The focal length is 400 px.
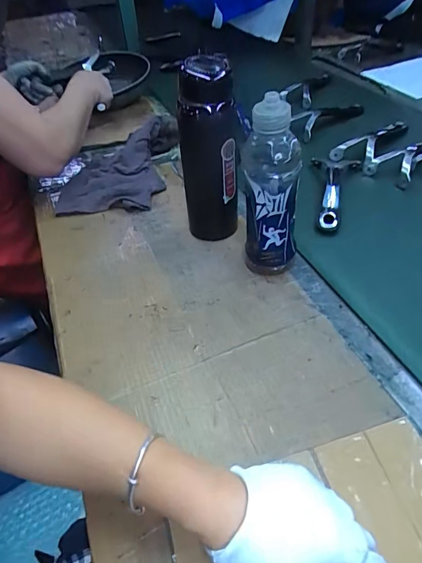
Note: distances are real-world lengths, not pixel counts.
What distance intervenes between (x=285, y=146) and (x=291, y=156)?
0.58 inches

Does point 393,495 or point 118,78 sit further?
point 118,78

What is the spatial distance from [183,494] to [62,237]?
0.482 metres

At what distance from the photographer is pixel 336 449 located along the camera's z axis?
37.9cm

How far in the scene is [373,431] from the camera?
0.388 meters

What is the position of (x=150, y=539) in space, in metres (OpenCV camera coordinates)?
(-0.052, 0.219, 0.340)

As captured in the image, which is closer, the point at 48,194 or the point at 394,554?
the point at 394,554

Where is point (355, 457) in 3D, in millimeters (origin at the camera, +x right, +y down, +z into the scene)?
(134, 163, 372)

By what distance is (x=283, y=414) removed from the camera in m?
0.410

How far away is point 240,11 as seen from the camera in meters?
1.170

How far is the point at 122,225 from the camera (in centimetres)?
66.5

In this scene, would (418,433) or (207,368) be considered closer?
(418,433)

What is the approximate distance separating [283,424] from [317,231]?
0.317 m

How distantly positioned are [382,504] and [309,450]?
0.236 ft

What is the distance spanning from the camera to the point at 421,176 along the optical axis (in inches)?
27.08

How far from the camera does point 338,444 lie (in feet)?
1.253

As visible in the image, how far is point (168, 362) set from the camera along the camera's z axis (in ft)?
1.524

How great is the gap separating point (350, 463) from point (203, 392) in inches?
6.25

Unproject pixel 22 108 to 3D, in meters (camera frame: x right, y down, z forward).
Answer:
(-0.303, -0.278, 0.645)

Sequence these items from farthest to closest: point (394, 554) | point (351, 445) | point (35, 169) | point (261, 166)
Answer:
1. point (35, 169)
2. point (261, 166)
3. point (351, 445)
4. point (394, 554)

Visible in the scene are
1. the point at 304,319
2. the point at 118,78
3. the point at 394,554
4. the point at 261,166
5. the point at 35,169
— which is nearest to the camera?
the point at 394,554

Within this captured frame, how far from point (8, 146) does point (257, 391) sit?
1.817 feet

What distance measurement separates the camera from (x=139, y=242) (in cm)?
62.8
